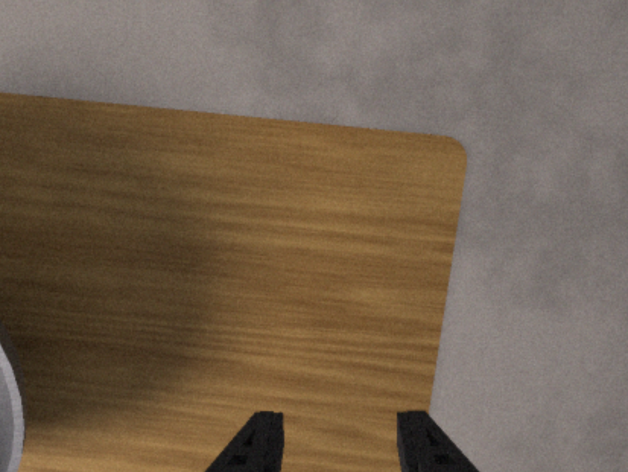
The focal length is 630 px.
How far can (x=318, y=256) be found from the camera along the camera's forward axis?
211 mm

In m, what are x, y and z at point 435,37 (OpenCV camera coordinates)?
(0.037, -0.061, 0.192)

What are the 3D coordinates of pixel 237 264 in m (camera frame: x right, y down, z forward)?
(-0.026, 0.010, 0.213)

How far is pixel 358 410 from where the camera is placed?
22.5 centimetres

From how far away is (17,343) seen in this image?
0.225 meters

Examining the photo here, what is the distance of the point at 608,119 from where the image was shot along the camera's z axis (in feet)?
0.643

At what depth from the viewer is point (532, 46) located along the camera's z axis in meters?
0.192

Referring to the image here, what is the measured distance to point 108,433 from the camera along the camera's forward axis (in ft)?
0.762

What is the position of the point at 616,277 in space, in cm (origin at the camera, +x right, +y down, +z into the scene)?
(10.1, 1.4, 20.9)

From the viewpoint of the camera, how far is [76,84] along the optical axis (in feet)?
0.660

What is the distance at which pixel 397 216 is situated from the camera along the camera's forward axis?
20.7cm

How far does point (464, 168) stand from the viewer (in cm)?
20.2
